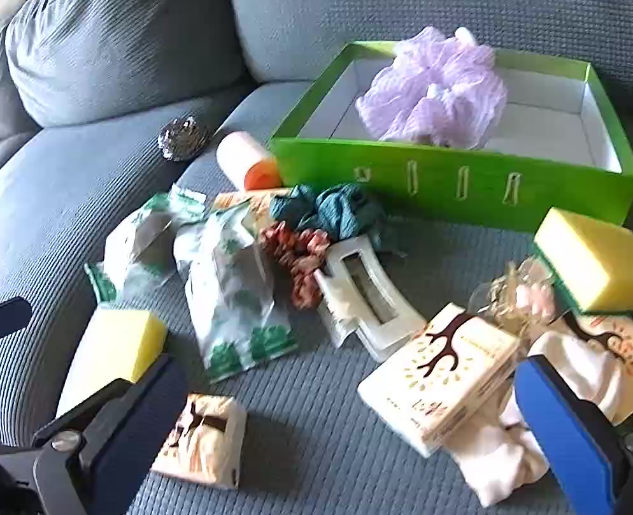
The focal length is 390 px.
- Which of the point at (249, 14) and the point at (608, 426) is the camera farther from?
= point at (249, 14)
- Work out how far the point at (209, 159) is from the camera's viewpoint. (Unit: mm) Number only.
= 418
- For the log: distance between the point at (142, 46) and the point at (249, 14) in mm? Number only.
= 171
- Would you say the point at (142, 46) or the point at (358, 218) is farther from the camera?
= point at (142, 46)
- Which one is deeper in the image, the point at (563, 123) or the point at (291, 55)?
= point at (291, 55)
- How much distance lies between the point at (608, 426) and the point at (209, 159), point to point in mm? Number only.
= 427
